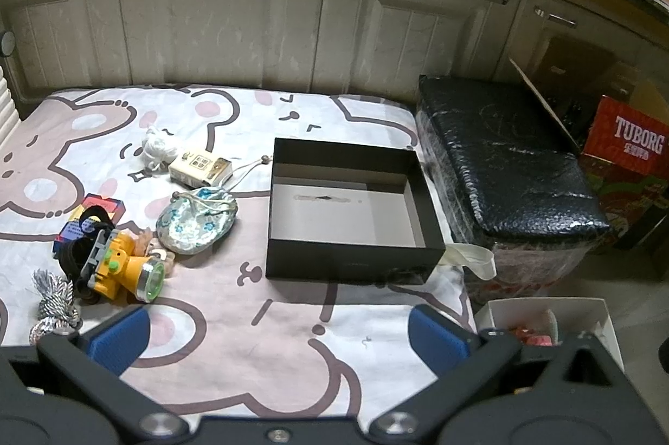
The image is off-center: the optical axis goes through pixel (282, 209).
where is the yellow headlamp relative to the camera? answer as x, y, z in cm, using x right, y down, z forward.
[-15.0, 5.0, 35.1]

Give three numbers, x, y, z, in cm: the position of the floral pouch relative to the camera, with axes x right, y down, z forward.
[-9.7, 1.8, 43.1]

